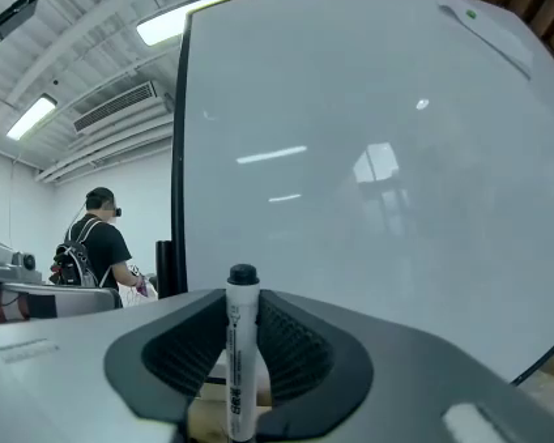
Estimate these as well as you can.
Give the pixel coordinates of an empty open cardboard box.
Not in frame
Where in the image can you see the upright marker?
241,366
